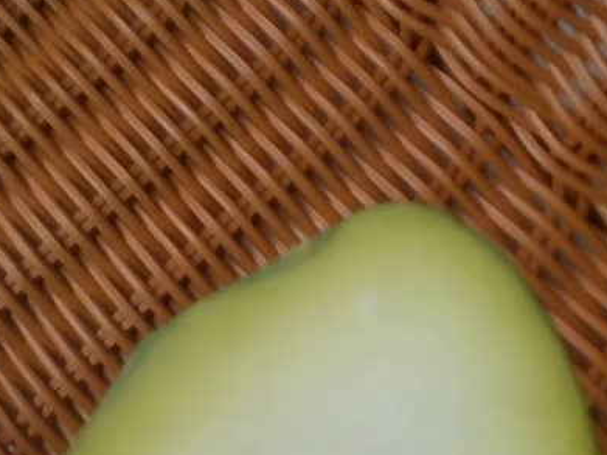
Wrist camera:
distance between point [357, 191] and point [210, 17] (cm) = 5.3
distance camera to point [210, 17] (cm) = 21.9
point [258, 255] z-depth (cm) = 21.1
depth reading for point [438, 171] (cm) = 21.1
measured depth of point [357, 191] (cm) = 21.2
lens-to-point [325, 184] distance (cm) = 21.2
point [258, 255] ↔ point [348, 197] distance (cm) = 2.4
